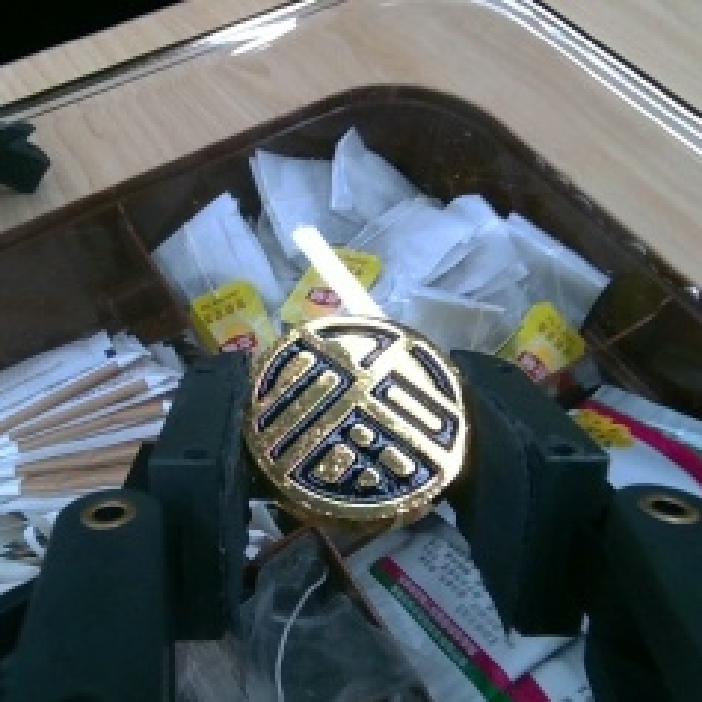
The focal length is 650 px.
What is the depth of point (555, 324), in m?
0.213
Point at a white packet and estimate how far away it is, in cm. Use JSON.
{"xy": [208, 259], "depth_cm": 22.1}
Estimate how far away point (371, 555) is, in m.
0.195
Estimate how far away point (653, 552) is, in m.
0.061
